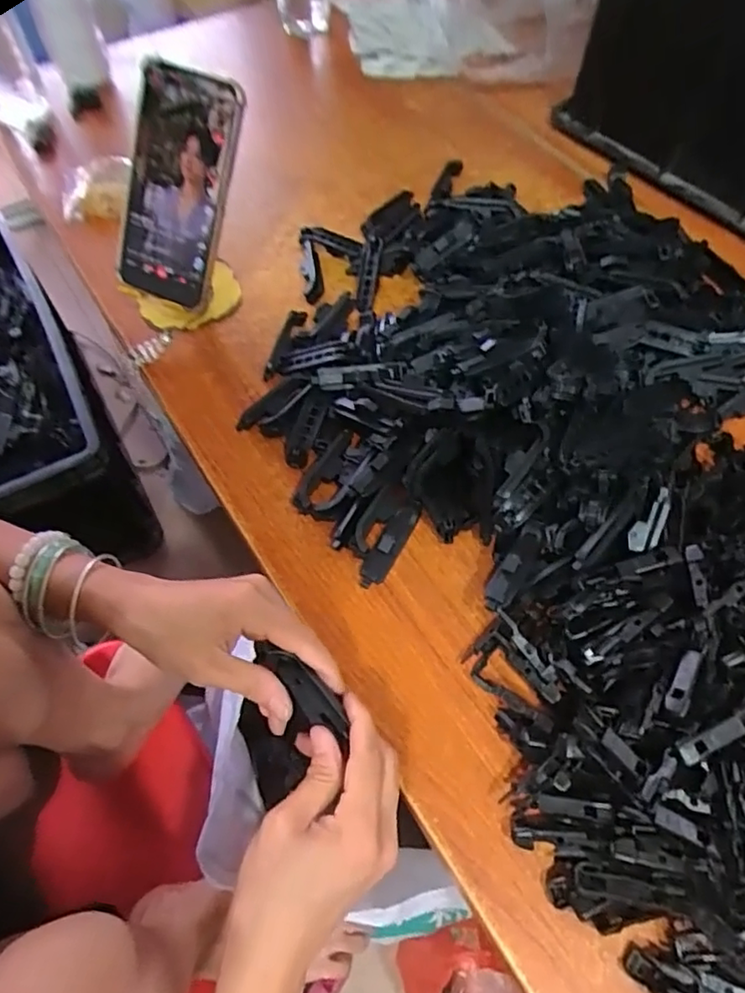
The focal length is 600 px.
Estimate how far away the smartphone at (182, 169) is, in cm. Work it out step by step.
Edges: (198, 70), (153, 296)
Physical span across the line of sight ≈ 18.3 cm
Apparent span = √((198 - 153)² + (296 - 70)²) = 230 px
Distance = focal length × physical span / apparent span = 600 × 18.3 / 230 = 47.7 cm
